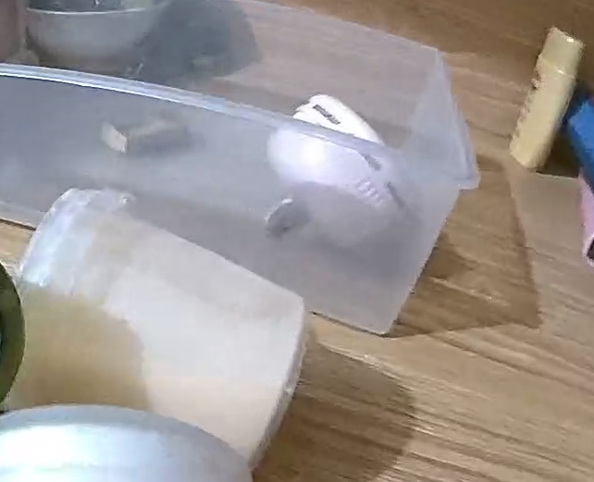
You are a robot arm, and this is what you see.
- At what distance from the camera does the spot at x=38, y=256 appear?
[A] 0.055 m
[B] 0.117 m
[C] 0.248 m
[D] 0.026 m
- [B]
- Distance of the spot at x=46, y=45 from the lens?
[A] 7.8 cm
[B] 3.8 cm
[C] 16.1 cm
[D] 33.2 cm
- [D]
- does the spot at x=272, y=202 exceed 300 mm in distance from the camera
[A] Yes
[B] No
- [B]
